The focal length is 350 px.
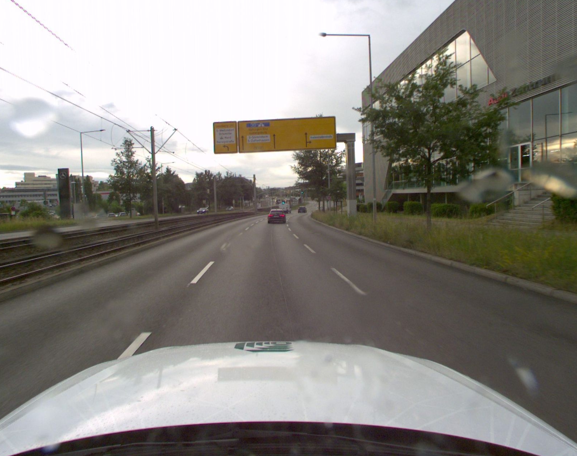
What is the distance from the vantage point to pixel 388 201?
143 ft

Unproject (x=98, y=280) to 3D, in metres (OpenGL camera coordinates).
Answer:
(-4.14, -1.12, -7.31)

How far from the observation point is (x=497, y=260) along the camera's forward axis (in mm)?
8713

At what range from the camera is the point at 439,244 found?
11.5 meters

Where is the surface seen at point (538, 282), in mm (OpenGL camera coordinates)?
(4626, -978, -7057)

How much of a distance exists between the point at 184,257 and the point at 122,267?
88.2 inches

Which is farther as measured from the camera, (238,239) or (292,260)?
(238,239)

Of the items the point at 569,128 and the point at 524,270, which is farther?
the point at 569,128

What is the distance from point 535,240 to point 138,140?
24.4m

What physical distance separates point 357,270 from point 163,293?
475 centimetres

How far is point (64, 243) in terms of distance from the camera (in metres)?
14.3

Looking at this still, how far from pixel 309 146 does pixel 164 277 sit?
22.5m

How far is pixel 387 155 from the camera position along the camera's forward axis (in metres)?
15.3

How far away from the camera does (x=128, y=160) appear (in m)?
54.3

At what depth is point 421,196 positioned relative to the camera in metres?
42.2

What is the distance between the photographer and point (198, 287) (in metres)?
6.77

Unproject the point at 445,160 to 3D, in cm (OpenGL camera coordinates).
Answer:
(587, 255, -1370)

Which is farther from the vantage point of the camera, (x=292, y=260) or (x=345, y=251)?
(x=345, y=251)

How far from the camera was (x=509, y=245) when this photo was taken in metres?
9.43

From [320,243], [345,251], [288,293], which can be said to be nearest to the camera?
[288,293]

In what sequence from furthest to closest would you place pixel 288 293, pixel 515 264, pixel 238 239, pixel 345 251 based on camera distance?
pixel 238 239 → pixel 345 251 → pixel 515 264 → pixel 288 293

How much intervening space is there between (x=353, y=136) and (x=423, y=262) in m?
20.3

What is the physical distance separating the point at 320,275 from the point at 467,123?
8.68m
